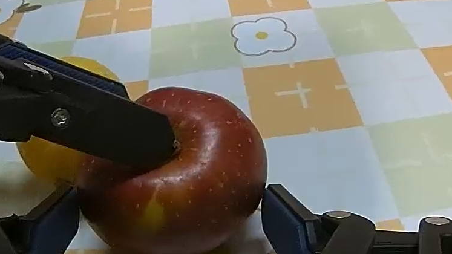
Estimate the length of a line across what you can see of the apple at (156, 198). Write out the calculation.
Actual size ≈ 5.8 cm
Edges: (112, 247), (239, 109)
Apparent size = sqrt((239 - 112)^2 + (247 - 109)^2) = 188 px
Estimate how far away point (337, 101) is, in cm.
22.5
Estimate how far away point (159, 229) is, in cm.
12.3
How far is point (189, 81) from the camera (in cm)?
26.0
